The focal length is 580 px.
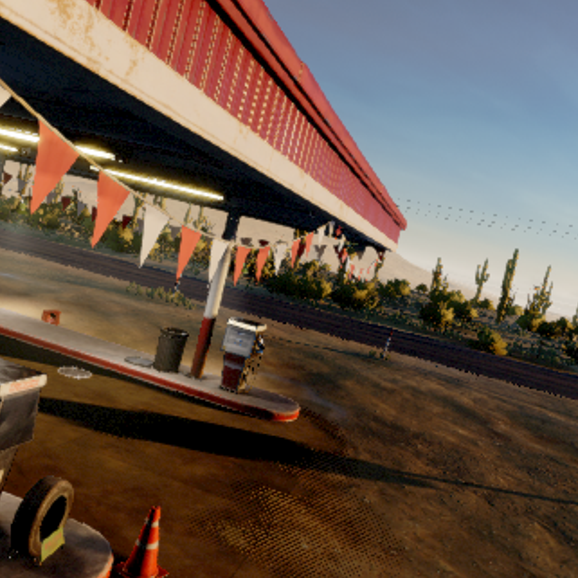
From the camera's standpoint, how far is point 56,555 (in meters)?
5.57

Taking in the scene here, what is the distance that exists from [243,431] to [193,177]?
4808 mm

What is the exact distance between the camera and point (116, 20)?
7.13ft

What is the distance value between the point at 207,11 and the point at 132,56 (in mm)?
693

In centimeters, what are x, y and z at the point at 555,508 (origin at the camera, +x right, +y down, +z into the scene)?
(483, 395, 1030)

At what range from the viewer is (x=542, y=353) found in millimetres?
34142

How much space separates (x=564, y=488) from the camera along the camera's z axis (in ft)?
37.5

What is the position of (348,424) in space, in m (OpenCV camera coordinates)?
(1.35, 3.00, 12.86)

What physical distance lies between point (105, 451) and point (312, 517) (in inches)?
125

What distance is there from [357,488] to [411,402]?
21.6ft

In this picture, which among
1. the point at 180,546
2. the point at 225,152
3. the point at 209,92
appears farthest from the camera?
the point at 180,546

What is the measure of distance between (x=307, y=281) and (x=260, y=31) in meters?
31.4

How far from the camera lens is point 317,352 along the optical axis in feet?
63.0

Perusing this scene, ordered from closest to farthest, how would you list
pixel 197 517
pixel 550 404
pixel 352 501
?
pixel 197 517, pixel 352 501, pixel 550 404

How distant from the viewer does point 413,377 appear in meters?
18.5

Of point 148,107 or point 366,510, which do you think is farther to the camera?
point 366,510

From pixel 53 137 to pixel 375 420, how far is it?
11945 millimetres

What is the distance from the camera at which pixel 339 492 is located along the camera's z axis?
911 cm

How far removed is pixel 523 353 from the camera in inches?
1244

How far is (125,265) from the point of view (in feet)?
105

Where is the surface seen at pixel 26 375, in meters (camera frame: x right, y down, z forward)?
(-2.53, 0.83, 5.68)

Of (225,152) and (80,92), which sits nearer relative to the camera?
(225,152)

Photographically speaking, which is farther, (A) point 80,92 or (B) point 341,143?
(B) point 341,143
